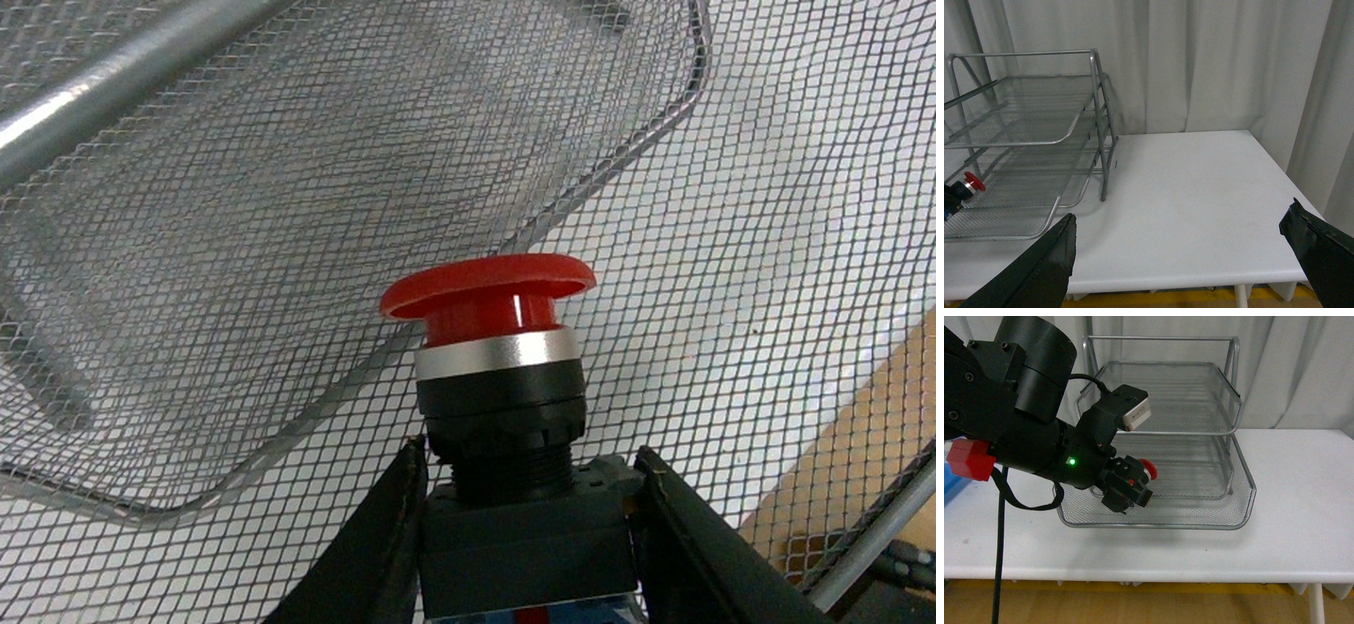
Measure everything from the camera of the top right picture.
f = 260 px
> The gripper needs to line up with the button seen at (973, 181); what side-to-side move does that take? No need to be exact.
Should be 27cm left.
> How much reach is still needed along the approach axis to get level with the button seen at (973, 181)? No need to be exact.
23cm or so.
